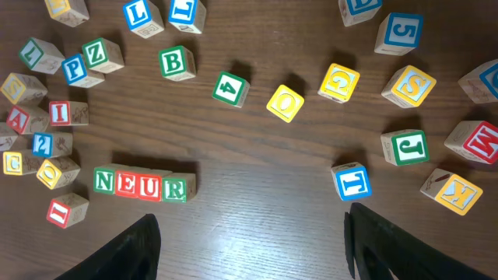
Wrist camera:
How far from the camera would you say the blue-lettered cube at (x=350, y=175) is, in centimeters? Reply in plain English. Looking through the camera, the blue-lettered cube at (x=350, y=175) is about 25.1 centimeters away.
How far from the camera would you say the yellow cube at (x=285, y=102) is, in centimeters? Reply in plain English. Looking through the camera, the yellow cube at (x=285, y=102) is about 25.9 centimeters away.
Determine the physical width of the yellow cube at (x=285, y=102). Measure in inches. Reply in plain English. From the image, the width of the yellow cube at (x=285, y=102) is estimated at 1.2 inches.
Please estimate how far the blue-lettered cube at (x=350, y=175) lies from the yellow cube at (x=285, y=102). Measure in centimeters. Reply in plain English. From the blue-lettered cube at (x=350, y=175) to the yellow cube at (x=285, y=102) it is 9.8 centimeters.
